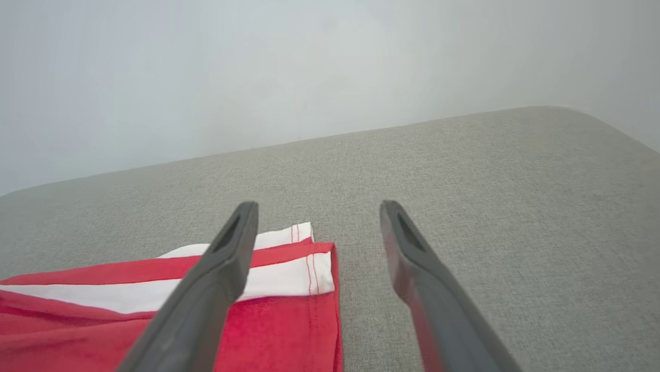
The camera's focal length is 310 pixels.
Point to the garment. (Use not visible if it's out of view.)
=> [117, 327]
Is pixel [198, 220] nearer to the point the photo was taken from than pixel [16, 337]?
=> nope
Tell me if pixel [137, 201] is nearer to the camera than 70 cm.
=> yep
